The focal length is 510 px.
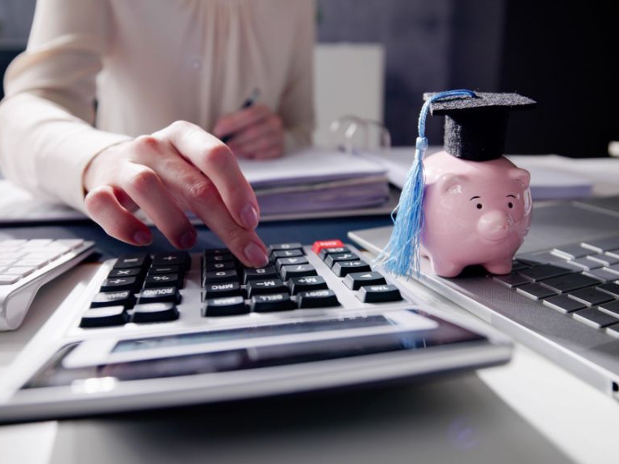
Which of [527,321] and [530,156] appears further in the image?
[530,156]

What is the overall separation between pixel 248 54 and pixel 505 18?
62.3 inches

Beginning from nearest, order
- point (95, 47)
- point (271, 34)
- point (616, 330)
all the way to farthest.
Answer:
1. point (616, 330)
2. point (95, 47)
3. point (271, 34)

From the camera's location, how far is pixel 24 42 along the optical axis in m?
2.18

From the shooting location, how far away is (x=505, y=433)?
0.22m

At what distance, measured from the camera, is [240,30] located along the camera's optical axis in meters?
1.02

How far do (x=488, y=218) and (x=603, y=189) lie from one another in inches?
19.6

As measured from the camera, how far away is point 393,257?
1.13 ft

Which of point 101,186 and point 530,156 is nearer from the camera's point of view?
point 101,186

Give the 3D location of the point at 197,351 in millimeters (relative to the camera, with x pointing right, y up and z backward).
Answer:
(-48, -51, -221)

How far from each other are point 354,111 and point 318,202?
1.99m

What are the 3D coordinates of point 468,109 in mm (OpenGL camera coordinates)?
(96, 74, -306)

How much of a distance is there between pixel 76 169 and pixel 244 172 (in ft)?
0.54

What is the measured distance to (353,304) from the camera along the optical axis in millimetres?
275

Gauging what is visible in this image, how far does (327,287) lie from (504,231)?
0.39 feet

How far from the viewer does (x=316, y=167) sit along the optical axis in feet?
1.94

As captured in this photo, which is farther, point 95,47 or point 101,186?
point 95,47

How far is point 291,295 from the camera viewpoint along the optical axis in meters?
0.28

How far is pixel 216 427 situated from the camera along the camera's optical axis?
0.23 meters

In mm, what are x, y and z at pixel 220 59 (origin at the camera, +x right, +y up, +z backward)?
(-178, 346, -1025)

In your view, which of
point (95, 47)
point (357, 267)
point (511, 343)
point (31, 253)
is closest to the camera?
point (511, 343)

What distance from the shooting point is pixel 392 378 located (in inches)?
8.1

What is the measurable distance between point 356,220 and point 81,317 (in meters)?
0.34
